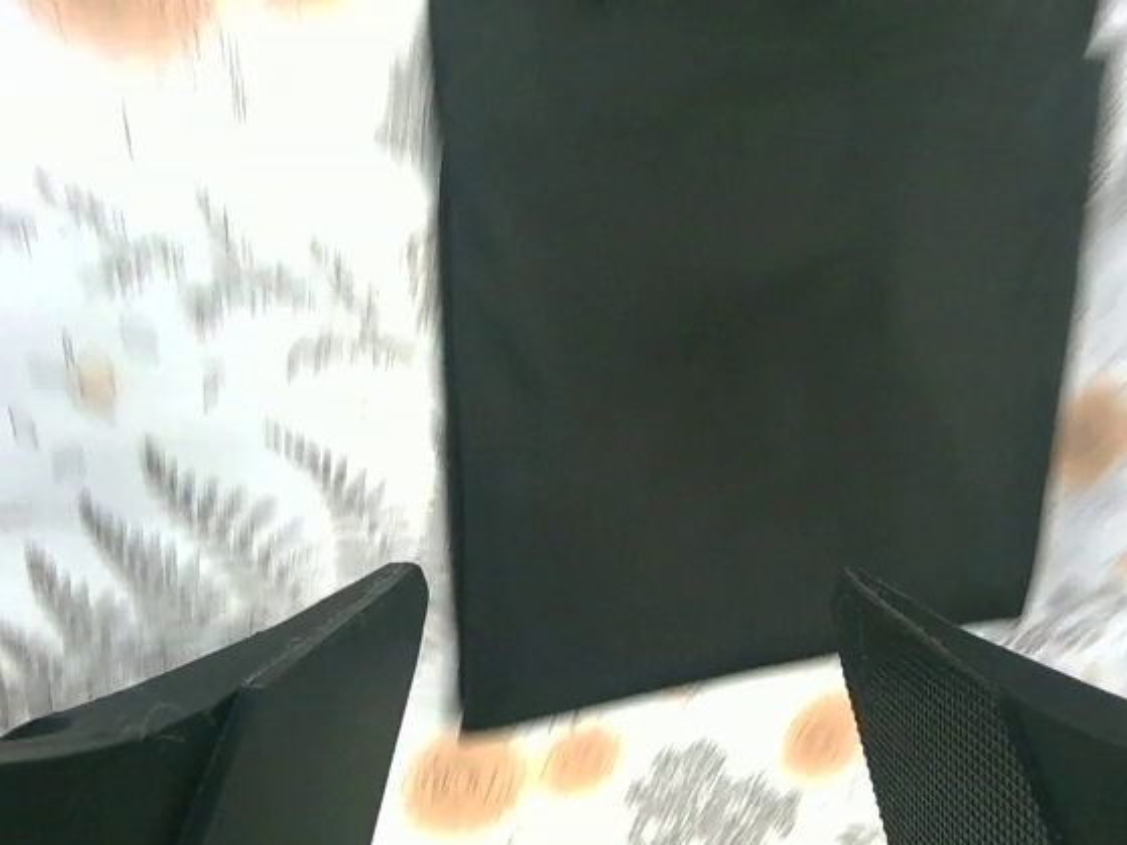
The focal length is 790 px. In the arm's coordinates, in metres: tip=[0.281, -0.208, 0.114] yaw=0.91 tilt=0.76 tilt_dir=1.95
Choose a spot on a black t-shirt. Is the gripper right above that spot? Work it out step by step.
Black t-shirt: pixel (746, 343)
Going straight down, the gripper lands at: (483, 480)
Offset right in the picture: about 0.088 m
Offset up in the picture: about 0.038 m
Picture right, in the arm's axes = (cos(yaw), sin(yaw)) = (cos(0.91), sin(0.91)) = (0.614, 0.790)
Picture up, in the arm's axes = (-sin(yaw), cos(yaw)) = (-0.790, 0.614)
Move = offset right * picture right + offset up * picture up = 0.088 * (0.614, 0.790) + 0.038 * (-0.790, 0.614) = (0.024, 0.093) m
Goal = tip + move = (0.281, -0.208) + (0.024, 0.093) = (0.305, -0.115) m
Distance to move = sqrt(0.024^2 + 0.093^2) = 0.096 m
Lined up (within 0.02 m)? 0.096 >= 0.02, so no
